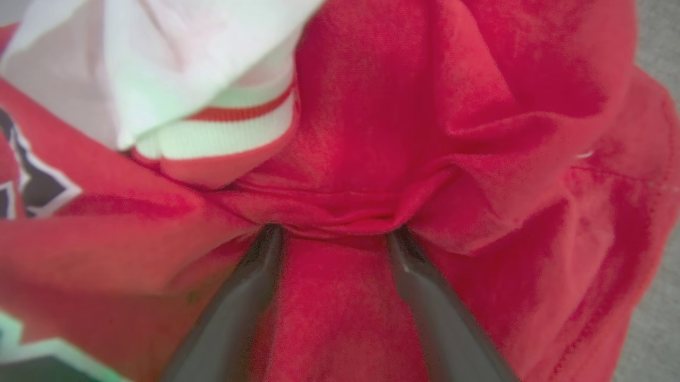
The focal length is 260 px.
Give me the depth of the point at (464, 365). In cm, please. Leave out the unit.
5.5
